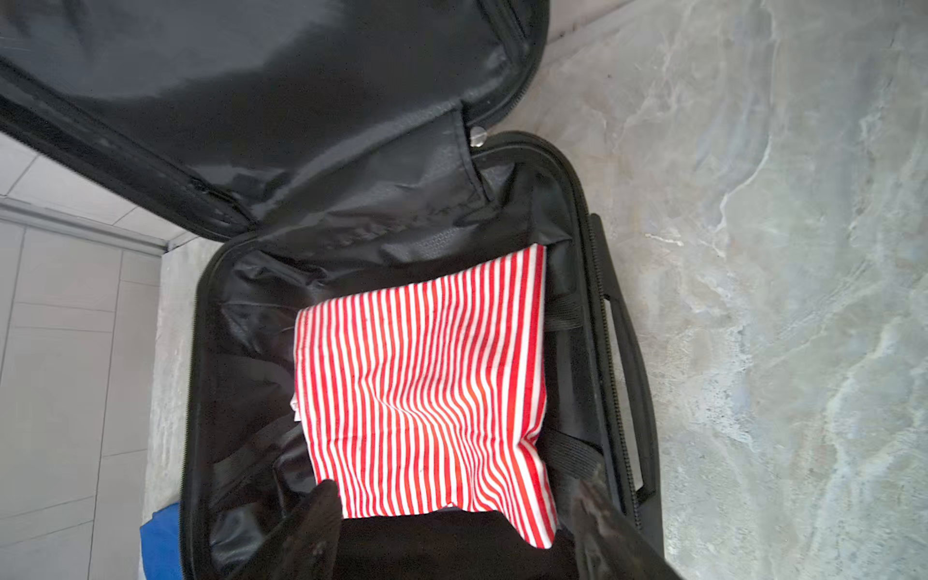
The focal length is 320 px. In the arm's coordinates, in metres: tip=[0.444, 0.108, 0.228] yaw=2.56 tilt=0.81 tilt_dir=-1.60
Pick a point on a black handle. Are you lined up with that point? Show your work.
Black handle: pixel (633, 363)
Spot straight below the gripper: (540, 435)
Error right in the picture ≈ 0.055 m
Error up in the picture ≈ 0.041 m
Picture right, in the arm's axes = (cos(yaw), sin(yaw)) = (cos(2.56), sin(2.56)) = (-0.836, 0.549)
Picture up, in the arm's axes = (-sin(yaw), cos(yaw)) = (-0.549, -0.836)
Move = error right × picture right + error up × picture up = 0.055 × (-0.836, 0.549) + 0.041 × (-0.549, -0.836) = (-0.068, -0.004) m
Target = tip + move = (0.444, 0.108) + (-0.068, -0.004) = (0.376, 0.104) m
Length of the move = √((-0.068)² + (-0.004)²) = 0.068 m
Lined up (within 0.02 m)? 0.068 ≥ 0.02, so no
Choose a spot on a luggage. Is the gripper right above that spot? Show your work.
Luggage: pixel (288, 123)
Spot straight below the gripper: (540, 435)
Error right in the picture ≈ -0.159 m
Error up in the picture ≈ 0.214 m
Picture right, in the arm's axes = (cos(yaw), sin(yaw)) = (cos(2.56), sin(2.56)) = (-0.836, 0.549)
Picture up, in the arm's axes = (-sin(yaw), cos(yaw)) = (-0.549, -0.836)
Move = error right × picture right + error up × picture up = -0.159 × (-0.836, 0.549) + 0.214 × (-0.549, -0.836) = (0.015, -0.266) m
Target = tip + move = (0.444, 0.108) + (0.015, -0.266) = (0.459, -0.158) m
Length of the move = √(0.015² + (-0.266)²) = 0.266 m
Lined up (within 0.02 m)? 0.266 ≥ 0.02, so no
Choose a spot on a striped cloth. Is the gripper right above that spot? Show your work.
Striped cloth: pixel (420, 379)
Spot straight below the gripper: (540, 435)
Error right in the picture ≈ -0.105 m
Error up in the picture ≈ 0.034 m
Picture right, in the arm's axes = (cos(yaw), sin(yaw)) = (cos(2.56), sin(2.56)) = (-0.836, 0.549)
Picture up, in the arm's axes = (-sin(yaw), cos(yaw)) = (-0.549, -0.836)
Move = error right × picture right + error up × picture up = -0.105 × (-0.836, 0.549) + 0.034 × (-0.549, -0.836) = (0.069, -0.086) m
Target = tip + move = (0.444, 0.108) + (0.069, -0.086) = (0.513, 0.022) m
Length of the move = √(0.069² + (-0.086)²) = 0.110 m
Lined up (within 0.02 m)? 0.110 ≥ 0.02, so no
